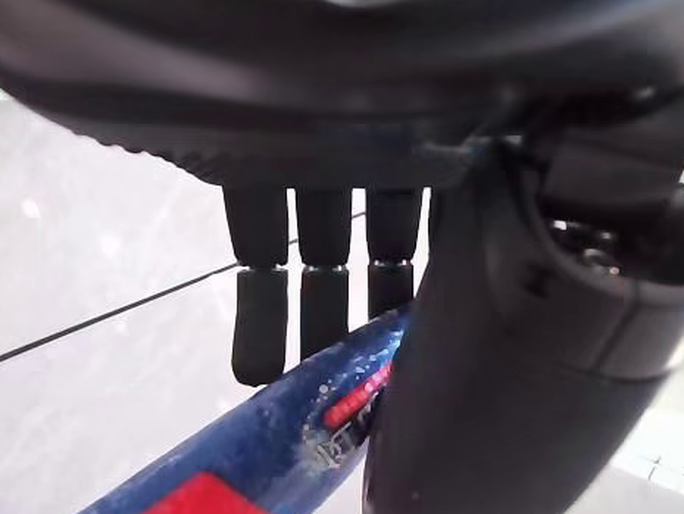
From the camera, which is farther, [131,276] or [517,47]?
[131,276]

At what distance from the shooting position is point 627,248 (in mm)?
54

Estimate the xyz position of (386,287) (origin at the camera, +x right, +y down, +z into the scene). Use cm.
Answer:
(1.5, 1.1, 14.7)

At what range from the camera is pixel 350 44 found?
4.9 centimetres

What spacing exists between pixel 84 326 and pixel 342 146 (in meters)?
0.475

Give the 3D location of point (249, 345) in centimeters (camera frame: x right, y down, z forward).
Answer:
(-2.9, 2.8, 14.1)

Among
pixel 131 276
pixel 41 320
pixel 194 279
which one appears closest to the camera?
pixel 41 320

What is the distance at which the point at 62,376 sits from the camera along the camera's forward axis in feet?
1.450

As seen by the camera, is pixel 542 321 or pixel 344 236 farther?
pixel 344 236

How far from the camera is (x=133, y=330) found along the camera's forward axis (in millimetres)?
497

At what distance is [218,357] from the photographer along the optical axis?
0.609m

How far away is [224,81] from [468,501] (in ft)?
0.247

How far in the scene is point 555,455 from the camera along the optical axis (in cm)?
6.1

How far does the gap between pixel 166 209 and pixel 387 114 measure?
1.636 feet

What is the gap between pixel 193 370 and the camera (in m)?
0.575

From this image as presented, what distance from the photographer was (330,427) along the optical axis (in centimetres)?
10.1

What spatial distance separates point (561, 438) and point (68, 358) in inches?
19.39

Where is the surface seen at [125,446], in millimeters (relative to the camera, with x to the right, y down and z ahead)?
(-255, 225, 518)

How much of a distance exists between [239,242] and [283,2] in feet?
0.337

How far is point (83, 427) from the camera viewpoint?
0.469 metres

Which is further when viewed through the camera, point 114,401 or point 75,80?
point 114,401

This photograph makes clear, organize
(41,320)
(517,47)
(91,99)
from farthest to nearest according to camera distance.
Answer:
(41,320) → (91,99) → (517,47)

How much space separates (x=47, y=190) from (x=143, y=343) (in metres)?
0.190
